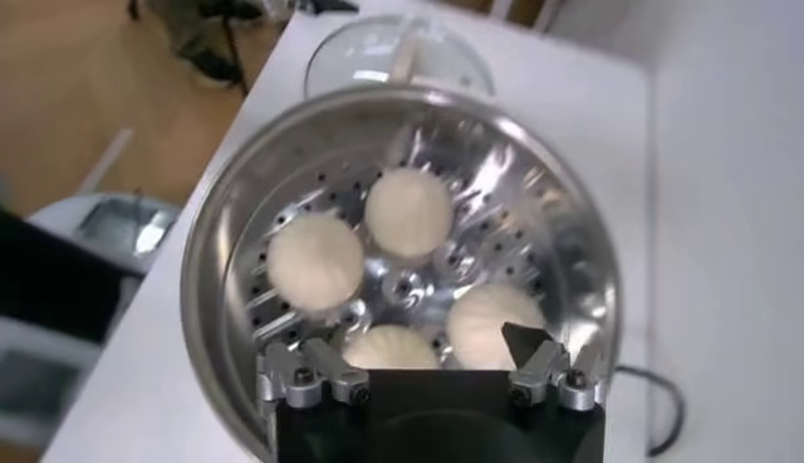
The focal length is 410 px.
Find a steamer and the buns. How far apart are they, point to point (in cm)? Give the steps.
Steamer: pixel (215, 252), depth ≈ 29.7 cm
Buns: pixel (408, 209), depth ≈ 32.4 cm
Gap across the image ≈ 14.4 cm
Depth gap = 32.4 − 29.7 = 2.7 cm
Straight-line distance = √(gap across the image² + depth gap²) = √(14.4² + 2.7²) = 14.7 cm
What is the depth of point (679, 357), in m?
0.46
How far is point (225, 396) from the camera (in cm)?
23.7
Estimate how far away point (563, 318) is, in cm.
32.9
